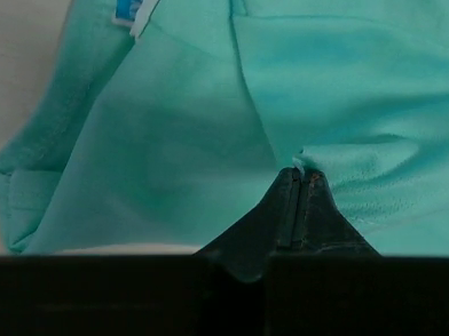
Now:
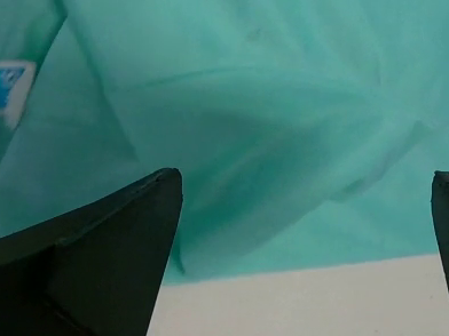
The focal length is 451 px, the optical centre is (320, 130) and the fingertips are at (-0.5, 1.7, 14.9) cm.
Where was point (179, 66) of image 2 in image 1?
[316, 4]
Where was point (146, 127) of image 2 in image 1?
[264, 62]
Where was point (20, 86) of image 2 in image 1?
out of view
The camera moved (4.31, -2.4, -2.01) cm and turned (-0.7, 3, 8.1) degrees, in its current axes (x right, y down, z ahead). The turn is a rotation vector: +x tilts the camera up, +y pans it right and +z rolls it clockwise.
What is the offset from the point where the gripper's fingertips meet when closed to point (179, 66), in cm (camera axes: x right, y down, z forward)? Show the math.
Match in image 1: (316, 4)
Lens distortion: small
Without the rotation = (316, 4) rotated by (0.7, -3, -8.1) degrees = (274, 1)
Disparity in x = 274 - 179 = 95 px
Pixels from centre = 274 - 320 = -46 px
Depth = (focal length × move right - pixels from centre × move ahead) / disparity = (451 × 4.31 - (-46) × (-2.01)) / 95 = (1943.81 - 92.46) / 95 = 1851.35 / 95 = 19.5 cm
Right of the camera = (x - centre x) × depth / focal length = (179 - 320) × 19.5 / 451 = -6.1 cm
Down from the camera = (y - centre y) × depth / focal length = (66 - 130) × 19.5 / 451 = -2.8 cm
From the fingertips = (right, down, depth) - fingertips = (-6.1, -2.8, 19.5) - (-0.5, 1.7, 14.9) = (-5.6, -4.5, 4.6) cm
Between the fingers? no
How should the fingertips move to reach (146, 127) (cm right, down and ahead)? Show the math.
Match in image 1: (264, 62)
Lens distortion: small
Without the rotation = (264, 62) rotated by (0.7, -3, -8.1) degrees = (230, 66)
Disparity in x = 230 - 146 = 84 px
Pixels from centre = 230 - 320 = -90 px
Depth = (focal length × move right - pixels from centre × move ahead) / disparity = (451 × 4.31 - (-90) × (-2.01)) / 84 = (1943.81 - 180.9) / 84 = 1762.91 / 84 = 21.0 cm
Right of the camera = (x - centre x) × depth / focal length = (146 - 320) × 21.0 / 451 = -8.1 cm
Down from the camera = (y - centre y) × depth / focal length = (127 - 130) × 21.0 / 451 = -0.1 cm
From the fingertips = (right, down, depth) - fingertips = (-8.1, -0.1, 21.0) - (-0.5, 1.7, 14.9) = (-7.6, -1.8, 6.1) cm
Between the fingers? no
